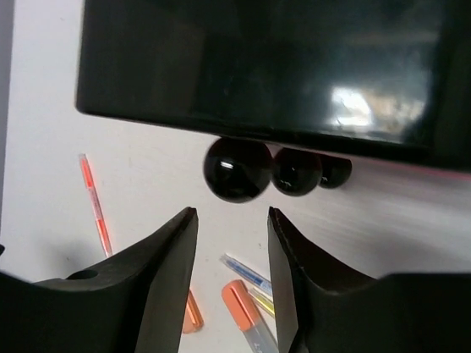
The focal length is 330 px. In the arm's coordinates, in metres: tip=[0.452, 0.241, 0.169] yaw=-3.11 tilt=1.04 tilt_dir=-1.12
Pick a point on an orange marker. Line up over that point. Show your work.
Orange marker: at (247, 316)
Going straight down, the gripper lands at: (341, 204)
Error right in the image: about -0.085 m
Error up in the image: about -0.107 m
Image right, in the arm's axes = (cos(yaw), sin(yaw)) = (cos(-3.11), sin(-3.11)) = (-1.000, -0.032)
Image up, in the arm's axes = (-sin(yaw), cos(yaw)) = (0.032, -1.000)
Move = error right * image right + error up * image up = -0.085 * (-1.000, -0.032) + (-0.107) * (0.032, -1.000) = (0.082, 0.110) m
Goal = tip + move = (0.452, 0.241) + (0.082, 0.110) = (0.534, 0.351) m
Length of the move = sqrt(0.082^2 + 0.110^2) = 0.137 m
Lined up before the move (within 0.02 m)? 0.137 >= 0.02, so no
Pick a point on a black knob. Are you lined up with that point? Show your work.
Black knob: at (238, 165)
Going straight down, the gripper lands at: (341, 204)
Error right in the image: about 0.012 m (as if seen from straight overhead; perspective puts the point's pixel left of the landing spot)
Error up in the image: about 0.022 m
Image right, in the arm's axes = (cos(yaw), sin(yaw)) = (cos(-3.11), sin(-3.11)) = (-1.000, -0.032)
Image up, in the arm's axes = (-sin(yaw), cos(yaw)) = (0.032, -1.000)
Move = error right * image right + error up * image up = 0.012 * (-1.000, -0.032) + 0.022 * (0.032, -1.000) = (-0.011, -0.022) m
Goal = tip + move = (0.452, 0.241) + (-0.011, -0.022) = (0.441, 0.219) m
Length of the move = sqrt((-0.011)^2 + (-0.022)^2) = 0.025 m
Lined up (within 0.02 m)? 0.025 >= 0.02, so no
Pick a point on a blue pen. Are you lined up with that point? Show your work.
Blue pen: at (241, 269)
Going straight down, the gripper lands at: (341, 204)
Error right in the image: about -0.100 m
Error up in the image: about -0.068 m
Image right, in the arm's axes = (cos(yaw), sin(yaw)) = (cos(-3.11), sin(-3.11)) = (-1.000, -0.032)
Image up, in the arm's axes = (-sin(yaw), cos(yaw)) = (0.032, -1.000)
Move = error right * image right + error up * image up = -0.100 * (-1.000, -0.032) + (-0.068) * (0.032, -1.000) = (0.098, 0.071) m
Goal = tip + move = (0.452, 0.241) + (0.098, 0.071) = (0.550, 0.312) m
Length of the move = sqrt(0.098^2 + 0.071^2) = 0.121 m
Lined up (within 0.02 m)? 0.121 >= 0.02, so no
